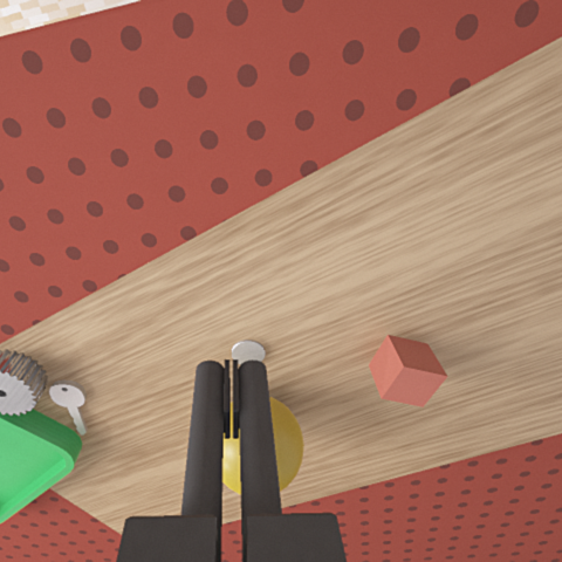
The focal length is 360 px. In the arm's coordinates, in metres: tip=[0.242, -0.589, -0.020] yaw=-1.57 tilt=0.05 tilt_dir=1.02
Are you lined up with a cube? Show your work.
Cube: pixel (406, 371)
Spot straight below the gripper: (236, 280)
Gap right in the image ≈ 0.090 m
Gap up in the image ≈ -0.038 m
Image right, in the arm's axes = (cos(yaw), sin(yaw)) = (cos(-1.57), sin(-1.57)) = (0.001, -1.000)
Image up, in the arm's axes = (-sin(yaw), cos(yaw)) = (1.000, 0.001)
Move = gap right × image right + gap up × image up = 0.090 × (0.001, -1.000) + (-0.038) × (1.000, 0.001) = (-0.038, -0.090) m
Goal = tip + move = (0.242, -0.589) + (-0.038, -0.090) = (0.204, -0.679) m
Distance to move = √((-0.038)² + (-0.090)²) = 0.098 m
Lined up (within 0.02 m)? 0.098 ≥ 0.02, so no
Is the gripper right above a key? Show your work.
Key: pixel (70, 399)
Spot straight below the gripper: (236, 280)
Gap right in the image ≈ -0.108 m
Gap up in the image ≈ -0.094 m
Image right, in the arm's axes = (cos(yaw), sin(yaw)) = (cos(-1.57), sin(-1.57)) = (0.001, -1.000)
Image up, in the arm's axes = (-sin(yaw), cos(yaw)) = (1.000, 0.001)
Move = gap right × image right + gap up × image up = -0.108 × (0.001, -1.000) + (-0.094) × (1.000, 0.001) = (-0.094, 0.108) m
Goal = tip + move = (0.242, -0.589) + (-0.094, 0.108) = (0.148, -0.481) m
Distance to move = √((-0.094)² + 0.108²) = 0.143 m
Lined up (within 0.02 m)? 0.143 ≥ 0.02, so no
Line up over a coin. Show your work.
Coin: pixel (247, 350)
Spot straight below the gripper: (236, 280)
Gap right in the image ≈ 0.007 m
Gap up in the image ≈ -0.048 m
Image right, in the arm's axes = (cos(yaw), sin(yaw)) = (cos(-1.57), sin(-1.57)) = (0.001, -1.000)
Image up, in the arm's axes = (-sin(yaw), cos(yaw)) = (1.000, 0.001)
Move = gap right × image right + gap up × image up = 0.007 × (0.001, -1.000) + (-0.048) × (1.000, 0.001) = (-0.048, -0.007) m
Goal = tip + move = (0.242, -0.589) + (-0.048, -0.007) = (0.194, -0.596) m
Distance to move = √((-0.048)² + (-0.007)²) = 0.049 m
Lined up before the move (within 0.02 m)? 0.049 ≥ 0.02, so no
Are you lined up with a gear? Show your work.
Gear: pixel (7, 382)
Spot straight below the gripper: (236, 280)
Gap right in the image ≈ -0.133 m
Gap up in the image ≈ -0.064 m
Image right, in the arm's axes = (cos(yaw), sin(yaw)) = (cos(-1.57), sin(-1.57)) = (0.001, -1.000)
Image up, in the arm's axes = (-sin(yaw), cos(yaw)) = (1.000, 0.001)
Move = gap right × image right + gap up × image up = -0.133 × (0.001, -1.000) + (-0.064) × (1.000, 0.001) = (-0.064, 0.133) m
Goal = tip + move = (0.242, -0.589) + (-0.064, 0.133) = (0.178, -0.456) m
Distance to move = √((-0.064)² + 0.133²) = 0.148 m
Lined up (within 0.02 m)? 0.148 ≥ 0.02, so no
